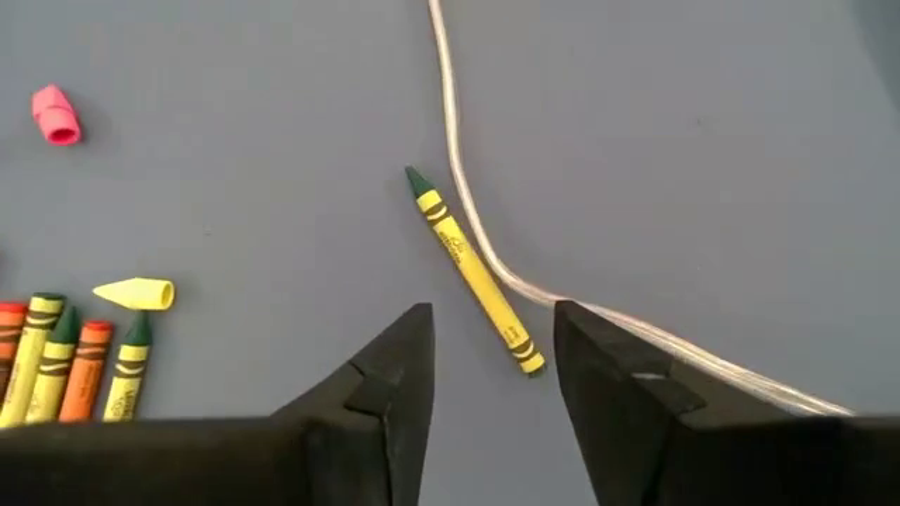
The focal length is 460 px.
The side of the image the yellow crayon seen at (432, 205) must move toward to reach the yellow cone-shaped cap seen at (142, 294) is the left.
best vertical move in the frame to get closer to the yellow crayon seen at (432, 205): up
Considering only the image's vertical axis, the way the yellow crayon seen at (432, 205) lies from the yellow cone-shaped cap seen at (142, 294) is up.
